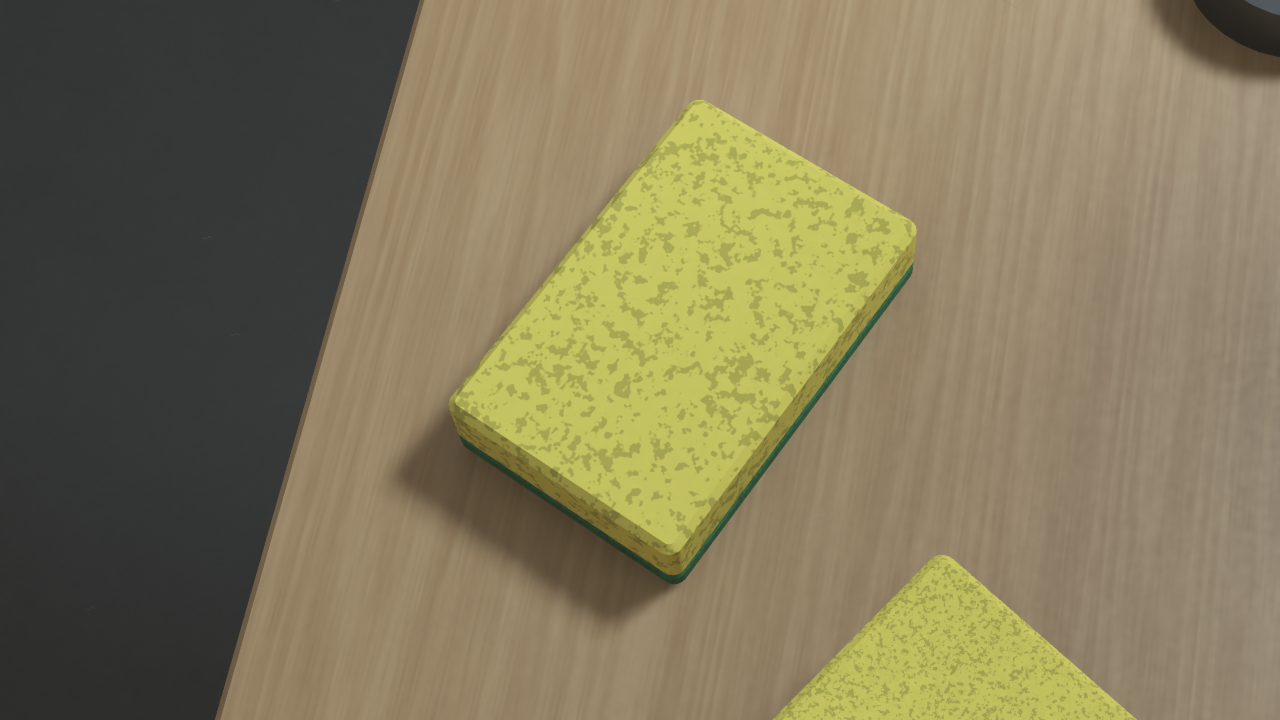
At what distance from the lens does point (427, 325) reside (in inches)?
22.56

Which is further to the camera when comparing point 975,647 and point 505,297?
point 505,297

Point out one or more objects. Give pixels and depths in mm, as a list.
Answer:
- sponge (685, 338): 538 mm

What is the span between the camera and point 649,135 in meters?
0.592

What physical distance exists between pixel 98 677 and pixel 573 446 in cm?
100.0

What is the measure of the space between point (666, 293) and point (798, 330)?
35 millimetres

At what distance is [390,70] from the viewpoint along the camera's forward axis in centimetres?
163.1

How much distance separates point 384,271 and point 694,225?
0.089 metres

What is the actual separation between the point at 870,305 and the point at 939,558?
8.1 cm

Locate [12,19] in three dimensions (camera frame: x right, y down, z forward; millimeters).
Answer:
(-492, -267, 1676)

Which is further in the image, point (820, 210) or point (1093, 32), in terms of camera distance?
point (1093, 32)

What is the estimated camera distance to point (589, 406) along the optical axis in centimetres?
53.2

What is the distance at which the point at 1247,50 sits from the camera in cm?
59.0

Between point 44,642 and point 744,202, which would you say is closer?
point 744,202

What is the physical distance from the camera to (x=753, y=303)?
541 millimetres

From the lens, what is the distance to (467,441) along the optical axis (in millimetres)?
552

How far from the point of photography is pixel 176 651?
1.448 m

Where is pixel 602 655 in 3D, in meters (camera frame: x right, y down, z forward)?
(-0.009, 0.073, 0.531)
